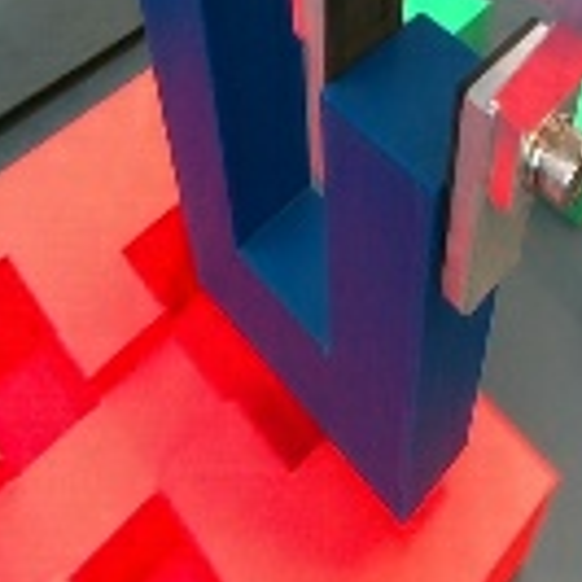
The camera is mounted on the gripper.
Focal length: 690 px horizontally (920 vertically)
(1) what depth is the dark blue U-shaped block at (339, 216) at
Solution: 0.150m
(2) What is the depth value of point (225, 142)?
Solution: 0.185m
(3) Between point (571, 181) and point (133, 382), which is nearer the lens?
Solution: Point (571, 181)
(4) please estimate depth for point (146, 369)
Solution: 0.263m
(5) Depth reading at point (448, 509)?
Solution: 0.216m
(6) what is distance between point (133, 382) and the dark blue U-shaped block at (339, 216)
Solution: 0.136m
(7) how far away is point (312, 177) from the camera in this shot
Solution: 0.210m
